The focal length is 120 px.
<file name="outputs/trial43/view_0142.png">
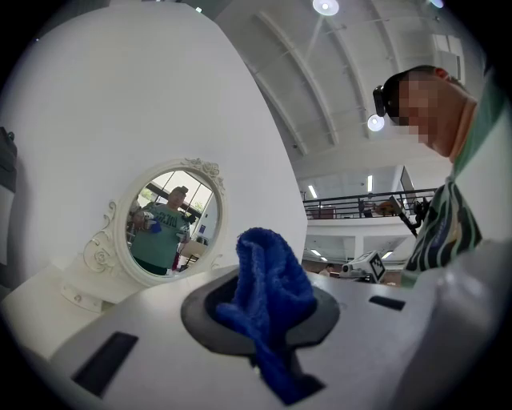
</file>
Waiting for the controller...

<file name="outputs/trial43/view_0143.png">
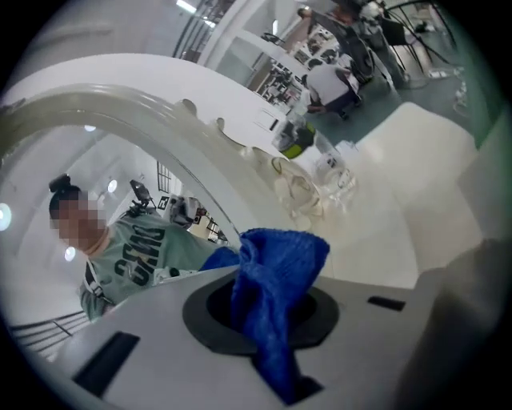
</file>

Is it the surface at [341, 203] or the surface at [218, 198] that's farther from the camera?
surface at [341, 203]
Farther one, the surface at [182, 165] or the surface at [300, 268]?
surface at [182, 165]
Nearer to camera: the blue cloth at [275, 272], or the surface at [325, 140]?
blue cloth at [275, 272]
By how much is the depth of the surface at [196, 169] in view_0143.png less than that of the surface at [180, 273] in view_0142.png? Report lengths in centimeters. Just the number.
39.7
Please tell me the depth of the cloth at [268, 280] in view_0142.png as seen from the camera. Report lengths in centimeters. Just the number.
7.0
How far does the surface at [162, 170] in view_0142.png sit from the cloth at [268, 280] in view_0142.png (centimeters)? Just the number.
63.3
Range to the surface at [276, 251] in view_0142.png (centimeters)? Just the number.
8.3
